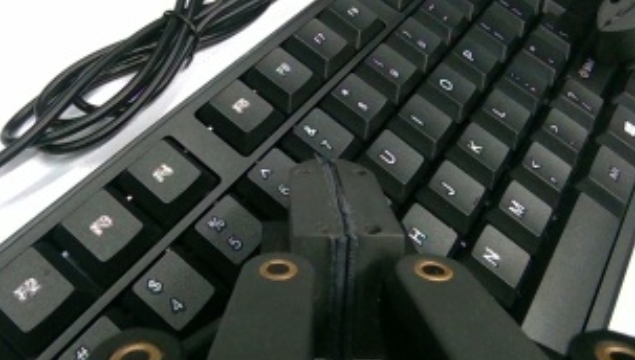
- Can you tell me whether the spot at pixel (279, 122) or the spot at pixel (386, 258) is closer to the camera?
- the spot at pixel (386, 258)
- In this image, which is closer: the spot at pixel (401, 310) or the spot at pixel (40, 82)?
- the spot at pixel (401, 310)
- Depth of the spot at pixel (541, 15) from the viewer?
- 18.4 cm
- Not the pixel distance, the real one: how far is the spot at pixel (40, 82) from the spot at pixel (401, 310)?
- 13.0 cm
